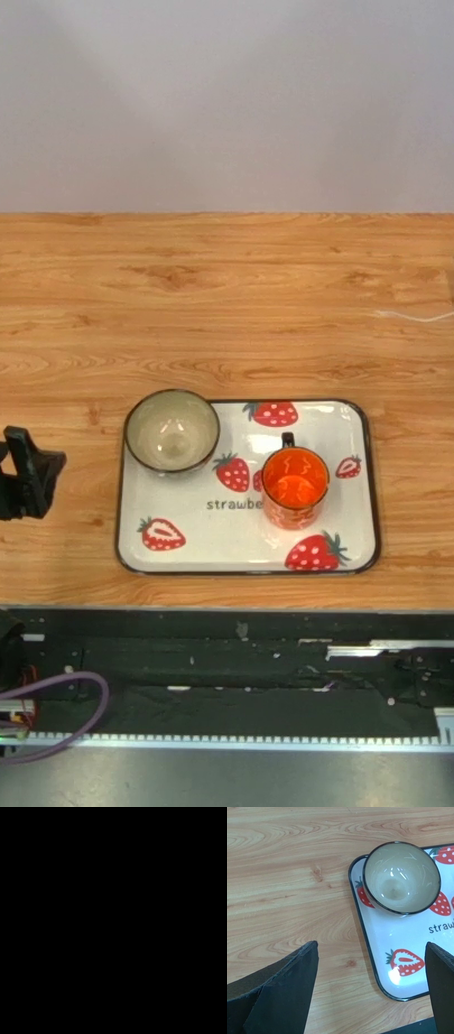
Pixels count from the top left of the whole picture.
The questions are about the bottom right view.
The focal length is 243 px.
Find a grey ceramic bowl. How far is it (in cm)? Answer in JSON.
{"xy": [401, 877], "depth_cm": 44.5}
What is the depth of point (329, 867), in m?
0.446
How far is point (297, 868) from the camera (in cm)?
43.2
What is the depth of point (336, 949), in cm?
40.1
